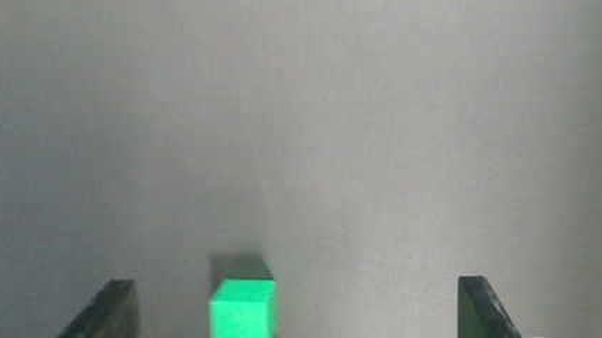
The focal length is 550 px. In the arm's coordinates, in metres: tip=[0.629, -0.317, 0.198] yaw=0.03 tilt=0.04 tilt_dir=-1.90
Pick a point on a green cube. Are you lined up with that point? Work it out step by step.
Green cube: pixel (243, 314)
Where the gripper would land: (323, 161)
Gap right in the image ≈ -0.050 m
Gap up in the image ≈ -0.085 m
Image right, in the arm's axes = (cos(yaw), sin(yaw)) = (cos(0.03), sin(0.03)) = (1.000, 0.030)
Image up, in the arm's axes = (-sin(yaw), cos(yaw)) = (-0.030, 1.000)
Move = gap right · image right + gap up · image up = -0.050 · (1.000, 0.030) + (-0.085) · (-0.030, 1.000) = (-0.047, -0.087) m
New position = tip + move = (0.629, -0.317) + (-0.047, -0.087) = (0.582, -0.404) m
Length of the move = √((-0.047)² + (-0.087)²) = 0.099 m
Lined up (within 0.02 m)? 0.099 ≥ 0.02, so no
